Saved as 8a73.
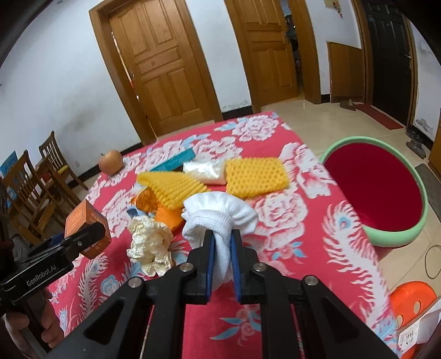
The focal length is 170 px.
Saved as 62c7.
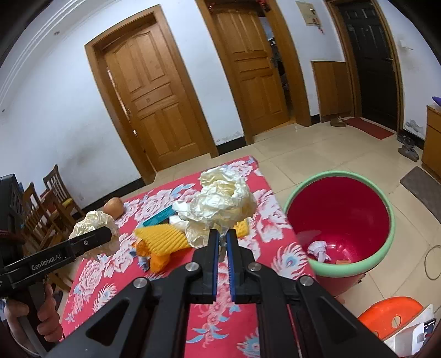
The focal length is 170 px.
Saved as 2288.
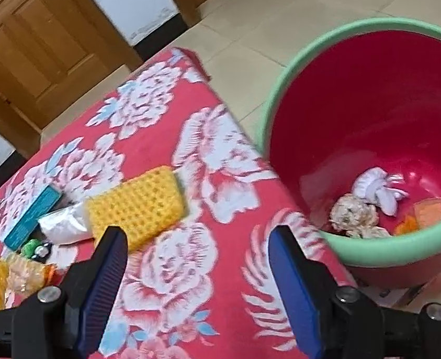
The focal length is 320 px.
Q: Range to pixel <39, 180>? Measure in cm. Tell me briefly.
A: I'd say 40.9 centimetres.
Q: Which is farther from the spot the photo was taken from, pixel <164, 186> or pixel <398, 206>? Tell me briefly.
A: Pixel <398, 206>, I'd say.
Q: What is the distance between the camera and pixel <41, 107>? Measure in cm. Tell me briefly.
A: It's about 190.7 centimetres away.
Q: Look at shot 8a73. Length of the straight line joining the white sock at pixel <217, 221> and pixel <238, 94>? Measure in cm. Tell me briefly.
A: Close to 185.3 centimetres.
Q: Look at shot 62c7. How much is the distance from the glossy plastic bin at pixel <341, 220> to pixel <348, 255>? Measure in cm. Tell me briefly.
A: 11.6 centimetres
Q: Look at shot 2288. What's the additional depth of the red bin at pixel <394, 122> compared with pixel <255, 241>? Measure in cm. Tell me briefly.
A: Roughly 16.3 centimetres farther from the camera.
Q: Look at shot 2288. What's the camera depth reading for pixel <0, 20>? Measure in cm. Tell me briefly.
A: 143.8 centimetres, roughly.
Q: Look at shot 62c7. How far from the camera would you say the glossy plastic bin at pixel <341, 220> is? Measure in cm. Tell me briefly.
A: Looks like 37.5 centimetres.
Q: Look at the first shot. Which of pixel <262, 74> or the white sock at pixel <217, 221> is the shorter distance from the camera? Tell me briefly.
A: It looks like the white sock at pixel <217, 221> is nearer.
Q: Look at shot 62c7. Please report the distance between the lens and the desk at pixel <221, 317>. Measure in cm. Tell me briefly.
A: 17.7 centimetres, roughly.
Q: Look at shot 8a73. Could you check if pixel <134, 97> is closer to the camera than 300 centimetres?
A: yes
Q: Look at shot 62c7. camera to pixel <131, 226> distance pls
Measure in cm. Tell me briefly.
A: I'd estimate 41.0 centimetres.
